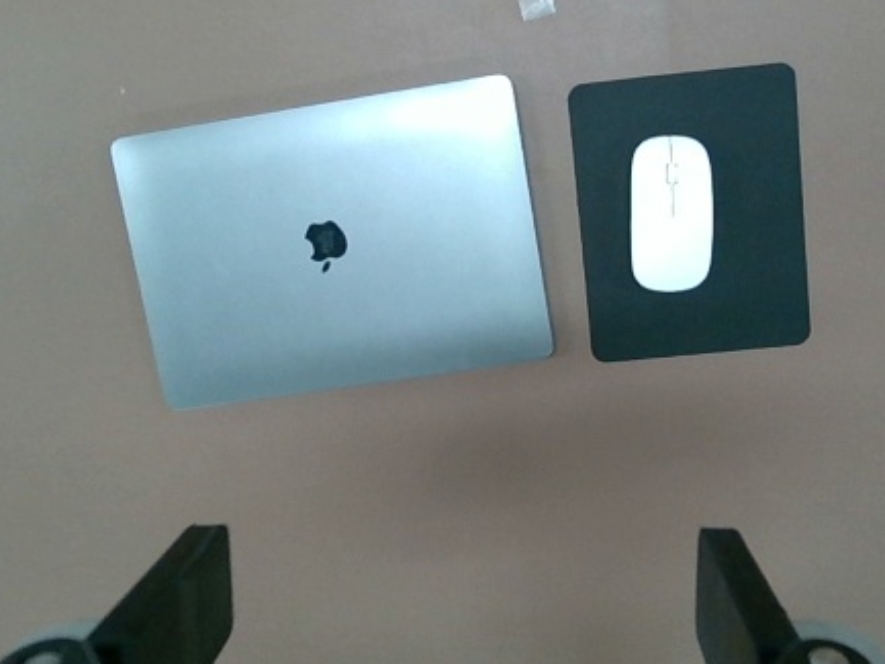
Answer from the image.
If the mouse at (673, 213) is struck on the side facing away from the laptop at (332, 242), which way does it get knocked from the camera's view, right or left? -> Left
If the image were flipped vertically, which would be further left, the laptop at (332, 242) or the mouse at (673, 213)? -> The laptop
